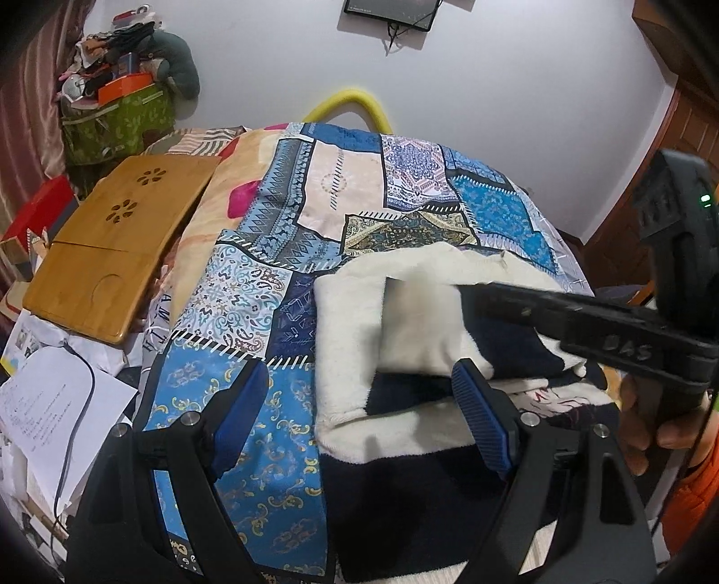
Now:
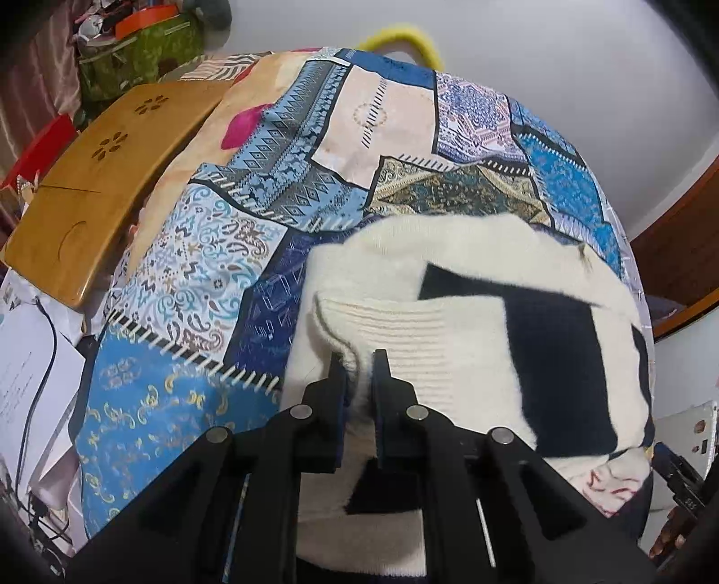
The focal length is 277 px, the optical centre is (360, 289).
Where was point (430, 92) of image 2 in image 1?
[378, 156]
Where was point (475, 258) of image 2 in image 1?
[415, 272]
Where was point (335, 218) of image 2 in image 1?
[323, 262]
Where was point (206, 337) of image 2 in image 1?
[251, 342]
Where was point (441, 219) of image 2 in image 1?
[394, 251]
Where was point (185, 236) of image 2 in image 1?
[226, 278]
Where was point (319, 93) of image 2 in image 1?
[293, 169]
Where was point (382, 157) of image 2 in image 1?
[347, 216]
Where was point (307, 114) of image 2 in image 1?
[288, 187]
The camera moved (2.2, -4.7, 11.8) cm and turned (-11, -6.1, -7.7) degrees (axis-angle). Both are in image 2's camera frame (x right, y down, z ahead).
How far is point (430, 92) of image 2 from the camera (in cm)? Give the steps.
In image 1: (378, 156)
Lens distortion: too large to triangulate
Depth ≈ 41.8 cm
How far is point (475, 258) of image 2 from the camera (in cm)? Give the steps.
In image 1: (415, 272)
Lens distortion: too large to triangulate
Depth ≈ 18.8 cm
